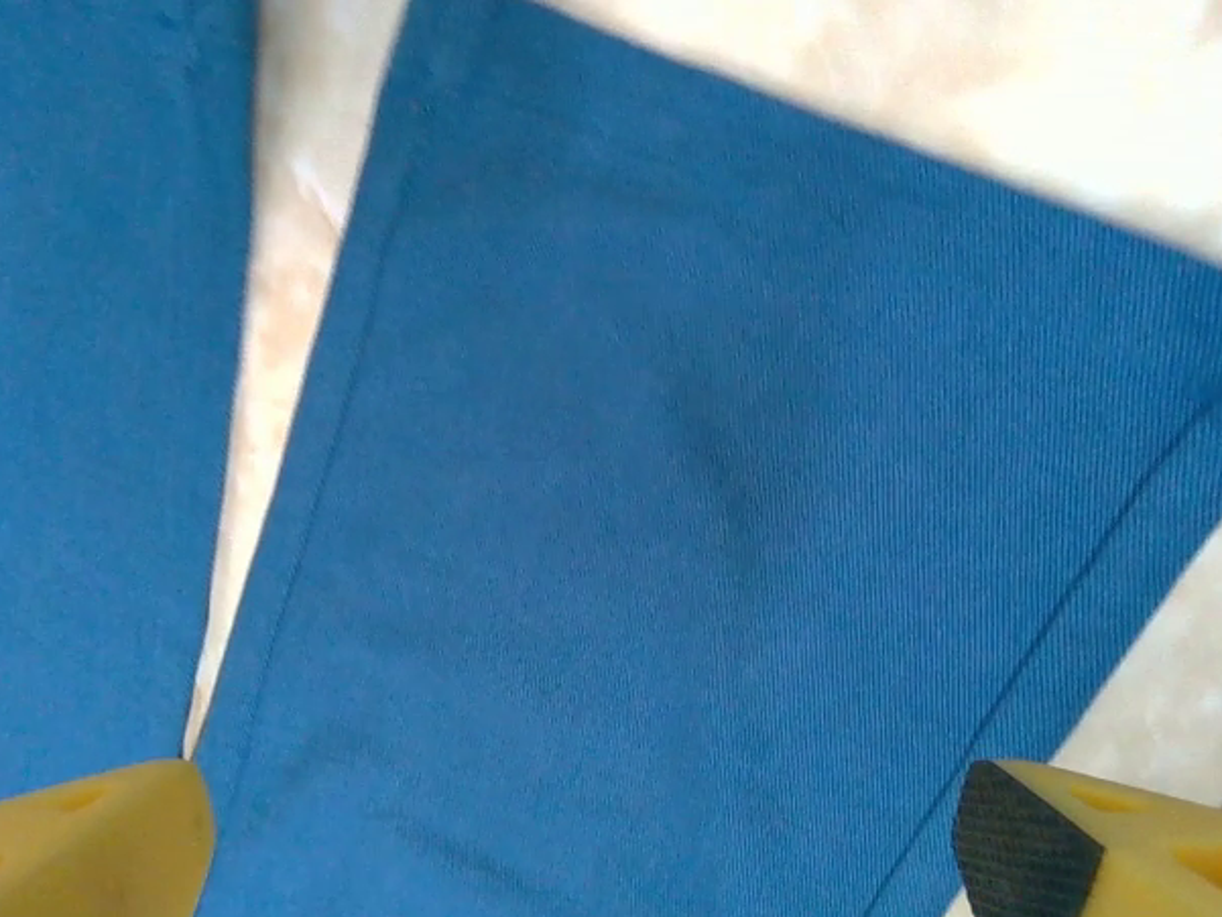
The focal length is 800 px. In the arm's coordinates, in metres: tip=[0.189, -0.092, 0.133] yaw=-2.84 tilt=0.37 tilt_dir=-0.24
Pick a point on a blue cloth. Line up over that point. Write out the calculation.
Blue cloth: pixel (753, 466)
Where the gripper would land: (739, 513)
Error right in the image ≈ 0.003 m
Error up in the image ≈ 0.013 m
Image right, in the arm's axes = (cos(yaw), sin(yaw)) = (cos(-2.84), sin(-2.84)) = (-0.955, -0.297)
Image up, in the arm's axes = (-sin(yaw), cos(yaw)) = (0.297, -0.955)
Move = error right × image right + error up × image up = 0.003 × (-0.955, -0.297) + 0.013 × (0.297, -0.955) = (0.001, -0.013) m
Target = tip + move = (0.189, -0.092) + (0.001, -0.013) = (0.190, -0.105) m
Length of the move = √(0.001² + (-0.013)²) = 0.013 m
Lined up before the move (within 0.02 m)? 0.013 < 0.02, so yes
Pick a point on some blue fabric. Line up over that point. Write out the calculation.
Blue fabric: pixel (92, 120)
Where the gripper would land: (739, 513)
Error right in the image ≈ -0.194 m
Error up in the image ≈ 0.106 m
Image right, in the arm's axes = (cos(yaw), sin(yaw)) = (cos(-2.84), sin(-2.84)) = (-0.955, -0.297)
Image up, in the arm's axes = (-sin(yaw), cos(yaw)) = (0.297, -0.955)
Move = error right × image right + error up × image up = -0.194 × (-0.955, -0.297) + 0.106 × (0.297, -0.955) = (0.217, -0.044) m
Target = tip + move = (0.189, -0.092) + (0.217, -0.044) = (0.406, -0.136) m
Length of the move = √(0.217² + (-0.044)²) = 0.221 m
Lined up before the move (within 0.02 m)? 0.221 ≥ 0.02, so no
